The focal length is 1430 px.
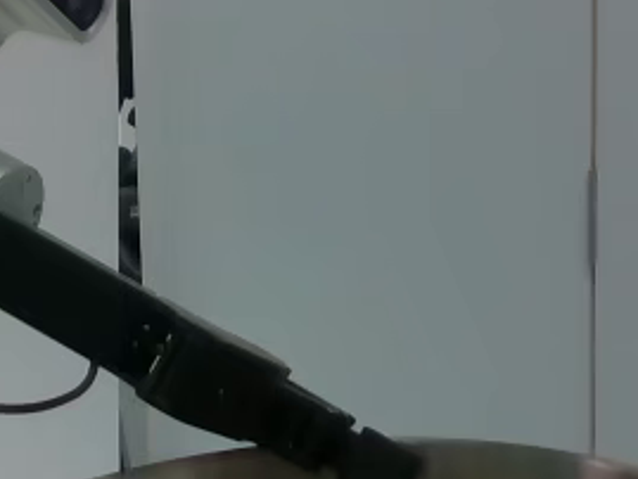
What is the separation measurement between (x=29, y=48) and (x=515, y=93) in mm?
347

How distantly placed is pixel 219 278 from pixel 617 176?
0.323m

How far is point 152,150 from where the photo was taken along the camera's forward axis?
3.191 feet

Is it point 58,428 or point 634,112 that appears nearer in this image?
point 634,112

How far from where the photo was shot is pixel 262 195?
88.6 centimetres

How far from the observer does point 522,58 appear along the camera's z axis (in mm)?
721

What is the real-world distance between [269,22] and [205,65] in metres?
0.069

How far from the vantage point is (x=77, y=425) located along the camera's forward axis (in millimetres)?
956

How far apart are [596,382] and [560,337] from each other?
1.17 inches

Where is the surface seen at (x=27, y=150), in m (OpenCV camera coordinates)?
(-0.188, -0.057, 0.925)

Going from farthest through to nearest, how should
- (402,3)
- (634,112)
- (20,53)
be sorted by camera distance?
(20,53) > (402,3) > (634,112)

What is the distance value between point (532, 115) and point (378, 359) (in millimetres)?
178

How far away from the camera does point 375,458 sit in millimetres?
429

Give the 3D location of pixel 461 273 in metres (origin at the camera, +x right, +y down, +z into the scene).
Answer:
(0.075, 0.018, 0.764)

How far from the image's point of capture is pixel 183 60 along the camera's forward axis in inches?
36.90

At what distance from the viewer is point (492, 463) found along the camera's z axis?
45.4 cm

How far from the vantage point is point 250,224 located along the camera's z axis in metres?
0.899

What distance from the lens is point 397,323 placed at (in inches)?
31.70

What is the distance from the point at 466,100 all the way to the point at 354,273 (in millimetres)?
130

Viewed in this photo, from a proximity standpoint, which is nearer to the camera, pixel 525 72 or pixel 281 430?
pixel 281 430

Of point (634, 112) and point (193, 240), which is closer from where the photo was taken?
point (634, 112)

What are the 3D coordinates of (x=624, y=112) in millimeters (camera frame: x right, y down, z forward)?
(140, -58, 677)

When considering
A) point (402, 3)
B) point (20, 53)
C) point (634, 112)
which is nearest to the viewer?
point (634, 112)
